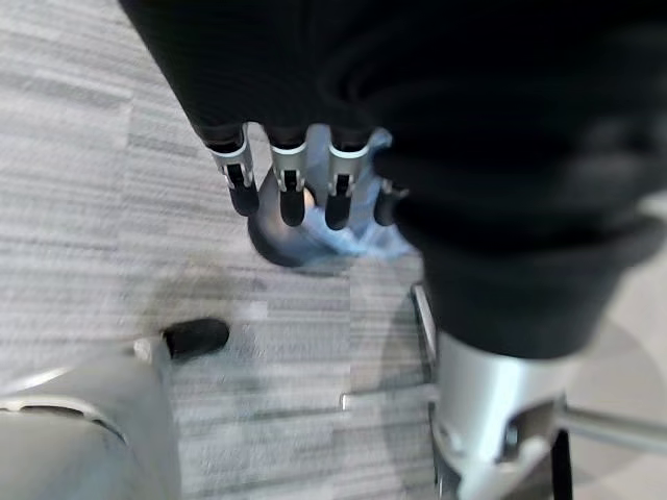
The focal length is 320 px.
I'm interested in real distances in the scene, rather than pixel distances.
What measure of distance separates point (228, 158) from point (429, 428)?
2.726 feet

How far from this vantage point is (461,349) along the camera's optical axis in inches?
2.69

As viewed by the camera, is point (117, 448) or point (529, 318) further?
point (117, 448)

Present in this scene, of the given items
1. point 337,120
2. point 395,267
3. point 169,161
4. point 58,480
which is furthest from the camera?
point 395,267

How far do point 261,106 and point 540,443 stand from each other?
10.7cm

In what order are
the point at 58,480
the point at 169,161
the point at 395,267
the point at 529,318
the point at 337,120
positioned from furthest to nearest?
the point at 395,267, the point at 169,161, the point at 58,480, the point at 337,120, the point at 529,318

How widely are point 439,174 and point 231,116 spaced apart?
0.062 m

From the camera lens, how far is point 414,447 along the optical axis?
2.515 feet

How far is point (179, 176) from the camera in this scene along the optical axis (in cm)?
59.6

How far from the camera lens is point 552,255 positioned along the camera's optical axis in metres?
0.051

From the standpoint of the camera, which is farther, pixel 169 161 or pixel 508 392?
pixel 169 161

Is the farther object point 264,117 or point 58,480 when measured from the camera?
point 58,480

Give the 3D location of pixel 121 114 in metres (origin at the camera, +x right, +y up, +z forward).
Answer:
(-0.380, 0.269, 0.566)

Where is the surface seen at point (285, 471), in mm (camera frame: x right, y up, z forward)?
(-105, -384, 619)

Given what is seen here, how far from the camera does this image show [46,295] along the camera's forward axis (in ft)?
1.632

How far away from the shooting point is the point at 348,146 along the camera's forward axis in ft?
0.429

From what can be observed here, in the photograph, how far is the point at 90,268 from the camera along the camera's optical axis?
524 mm

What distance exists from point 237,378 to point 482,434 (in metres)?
0.597

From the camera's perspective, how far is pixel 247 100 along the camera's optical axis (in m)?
0.081

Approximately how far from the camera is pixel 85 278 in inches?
20.49

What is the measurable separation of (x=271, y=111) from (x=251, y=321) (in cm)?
58.2

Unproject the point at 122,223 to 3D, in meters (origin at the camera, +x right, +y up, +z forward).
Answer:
(-0.366, 0.076, 0.549)

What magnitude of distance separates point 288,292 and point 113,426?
473 millimetres
